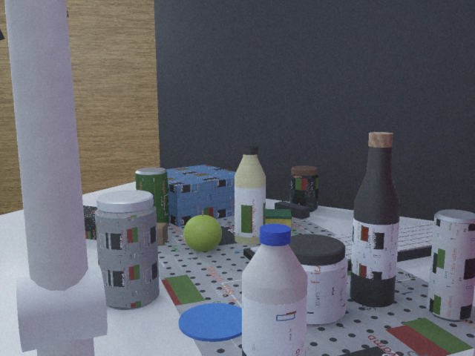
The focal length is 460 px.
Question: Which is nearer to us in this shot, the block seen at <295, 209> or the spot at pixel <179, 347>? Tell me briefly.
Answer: the spot at pixel <179, 347>

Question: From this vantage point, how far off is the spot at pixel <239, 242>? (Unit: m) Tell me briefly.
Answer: That's 0.875 metres.

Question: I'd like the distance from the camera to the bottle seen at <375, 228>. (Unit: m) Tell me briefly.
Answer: 0.600 metres or so.

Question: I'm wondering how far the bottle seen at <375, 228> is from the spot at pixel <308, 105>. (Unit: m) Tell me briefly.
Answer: Straight line: 0.711 metres.

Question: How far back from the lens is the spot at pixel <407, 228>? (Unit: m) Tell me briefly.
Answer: 0.906 metres, roughly.

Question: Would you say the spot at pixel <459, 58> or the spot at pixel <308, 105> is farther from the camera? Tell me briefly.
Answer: Looks like the spot at pixel <308, 105>.

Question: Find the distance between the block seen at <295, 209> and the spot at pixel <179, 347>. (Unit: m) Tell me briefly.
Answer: About 0.564 metres apart.

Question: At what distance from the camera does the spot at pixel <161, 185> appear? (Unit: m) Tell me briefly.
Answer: 0.950 metres or so.

